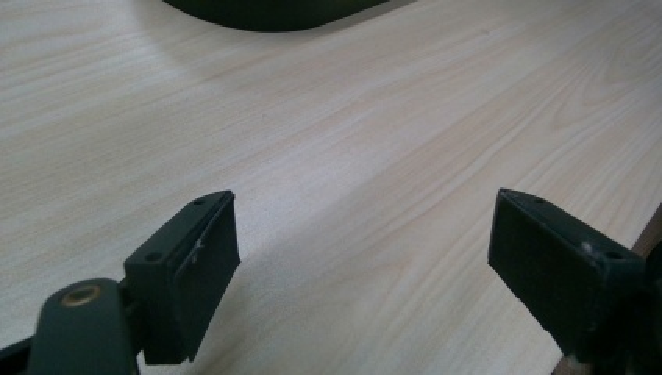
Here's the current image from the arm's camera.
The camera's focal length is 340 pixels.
farther from camera: the point at (145, 214) or the point at (466, 150)? Answer in a sentence. Between the point at (145, 214) and the point at (466, 150), the one lying at greater depth is the point at (466, 150).
Could you check which is nearer to the camera, the point at (274, 30) or the point at (476, 255)? Answer in a sentence. Between the point at (476, 255) and the point at (274, 30), the nearer to the camera turns out to be the point at (476, 255).
Could you estimate how far the point at (600, 149) is from the camera? Answer in a sentence. The camera is separated from the point at (600, 149) by 20.8 centimeters.
Could you estimate how far the point at (450, 322) is from the camera? Answer in a sentence. From the viewpoint of this photo, the point at (450, 322) is 13.6 centimeters away.
What's the distance from my viewpoint to the point at (550, 113)? Answer in a sentence. The camera is separated from the point at (550, 113) by 21.2 centimeters.
Taking depth into account, what's the distance between the point at (600, 149) and the point at (476, 255)? Answer in a sentence. The real-world distance between the point at (600, 149) and the point at (476, 255) is approximately 12.8 centimeters.
Give me the direct distance from the point at (145, 214) to the point at (550, 113). Answer in a sentence. Taking depth into account, the point at (145, 214) and the point at (550, 113) are 23.2 centimeters apart.
